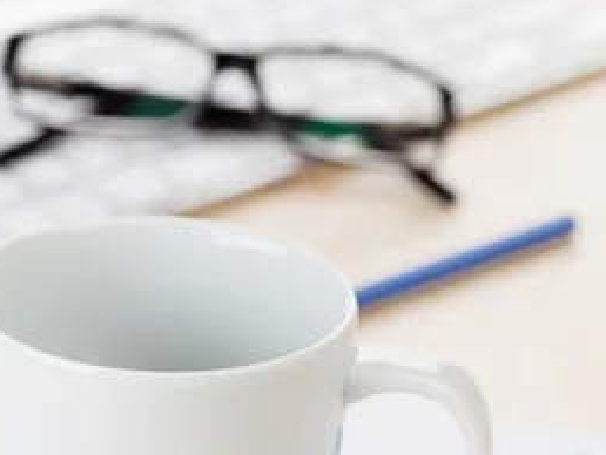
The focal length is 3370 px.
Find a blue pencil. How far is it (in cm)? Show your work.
Location: (463, 261)
Edge pixels: (358, 299), (574, 223)
Apparent size = sqrt((574 - 358)^2 + (299 - 223)^2) = 229 px
True size: about 6.2 cm
Distance = focal length * true size / apparent size = 3370 * 6.2 / 229 = 91.2 cm
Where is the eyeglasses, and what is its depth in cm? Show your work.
Location: (229, 94)
Edge pixels: (3, 71), (454, 123)
Apparent size = sqrt((454 - 3)^2 + (123 - 71)^2) = 454 px
True size: about 13.5 cm
Distance = focal length * true size / apparent size = 3370 * 13.5 / 454 = 100.2 cm
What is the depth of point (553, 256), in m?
0.93
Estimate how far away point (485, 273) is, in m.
0.92
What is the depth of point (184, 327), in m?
0.74
